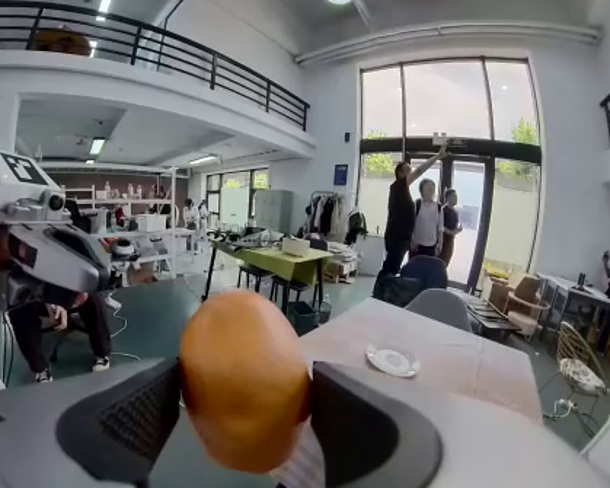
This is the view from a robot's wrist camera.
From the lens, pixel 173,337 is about 156 centimeters away.
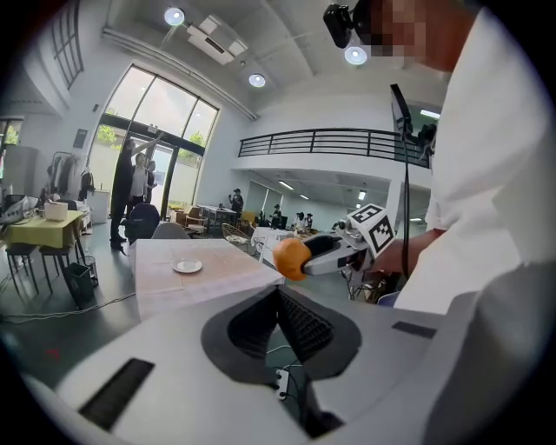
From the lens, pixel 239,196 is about 525 centimeters away.
